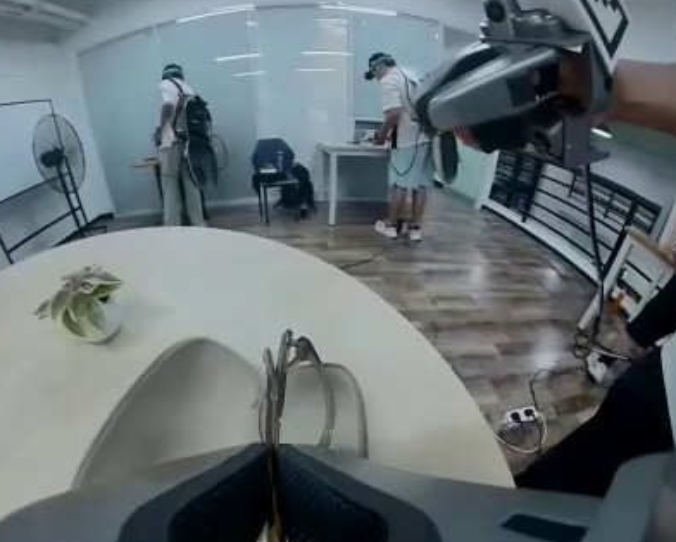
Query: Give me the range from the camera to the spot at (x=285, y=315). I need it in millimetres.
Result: Its depth is about 278 millimetres.
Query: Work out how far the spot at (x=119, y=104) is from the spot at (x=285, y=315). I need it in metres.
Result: Just about 3.731 metres.
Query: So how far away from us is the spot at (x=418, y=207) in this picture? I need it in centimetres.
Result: The depth is 235.2 centimetres.
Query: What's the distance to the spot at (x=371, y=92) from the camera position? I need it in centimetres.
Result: The camera is 294.8 centimetres from the spot at (x=371, y=92).
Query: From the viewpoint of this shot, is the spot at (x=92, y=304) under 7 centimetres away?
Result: No
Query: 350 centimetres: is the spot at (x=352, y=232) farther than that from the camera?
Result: No
